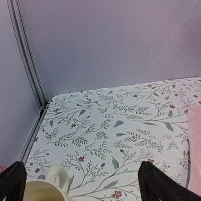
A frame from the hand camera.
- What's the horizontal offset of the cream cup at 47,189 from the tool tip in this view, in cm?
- It's 4.8 cm to the left.
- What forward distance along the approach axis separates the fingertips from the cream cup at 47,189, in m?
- Approximately 0.034 m.
